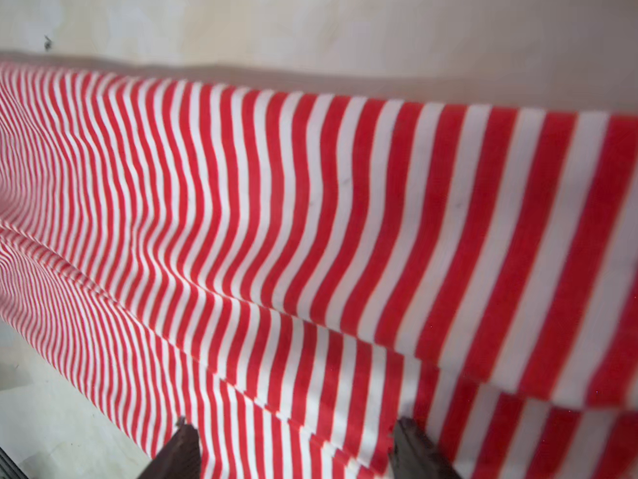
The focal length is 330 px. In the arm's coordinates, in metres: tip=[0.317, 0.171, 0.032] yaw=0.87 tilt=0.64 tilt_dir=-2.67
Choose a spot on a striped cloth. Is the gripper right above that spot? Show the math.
Striped cloth: pixel (280, 267)
Going straight down, the gripper lands at: (332, 407)
Error right in the picture ~ -0.019 m
Error up in the picture ~ 0.043 m
Picture right, in the arm's axes = (cos(yaw), sin(yaw)) = (cos(0.87), sin(0.87)) = (0.645, 0.764)
Picture up, in the arm's axes = (-sin(yaw), cos(yaw)) = (-0.764, 0.645)
Move = error right * picture right + error up * picture up = -0.019 * (0.645, 0.764) + 0.043 * (-0.764, 0.645) = (-0.045, 0.013) m
New position = tip + move = (0.317, 0.171) + (-0.045, 0.013) = (0.272, 0.184) m
Length of the move = sqrt((-0.045)**2 + 0.013**2) = 0.047 m
Lined up (within 0.02 m)? 0.047 >= 0.02, so no
